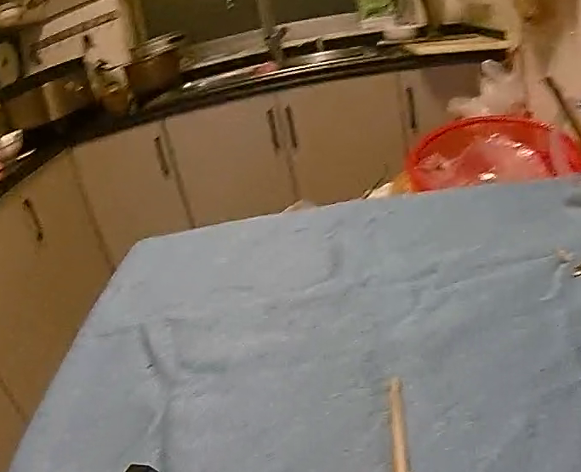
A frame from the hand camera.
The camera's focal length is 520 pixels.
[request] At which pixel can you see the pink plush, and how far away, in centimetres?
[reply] can't see any pink plush
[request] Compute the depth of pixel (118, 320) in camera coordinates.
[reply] 52.6 cm
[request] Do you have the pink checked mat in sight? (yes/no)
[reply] no
